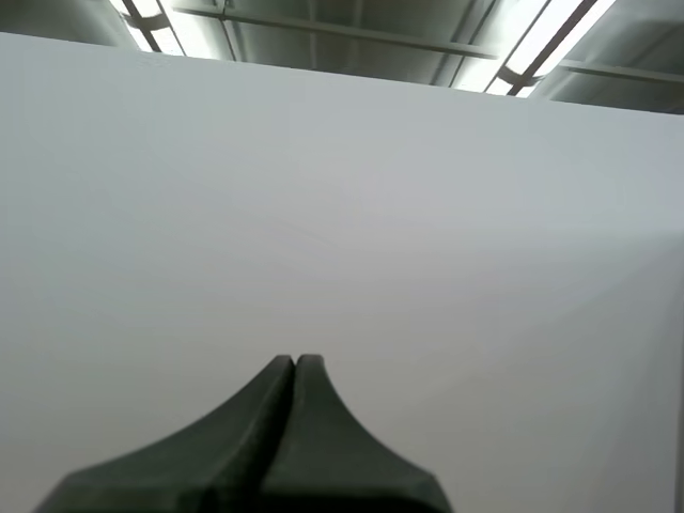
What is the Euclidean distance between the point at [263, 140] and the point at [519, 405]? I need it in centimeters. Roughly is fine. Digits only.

43

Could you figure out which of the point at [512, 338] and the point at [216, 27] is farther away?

point at [216, 27]

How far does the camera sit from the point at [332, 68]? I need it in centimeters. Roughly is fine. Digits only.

244

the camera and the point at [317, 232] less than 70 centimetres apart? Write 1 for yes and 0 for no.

1

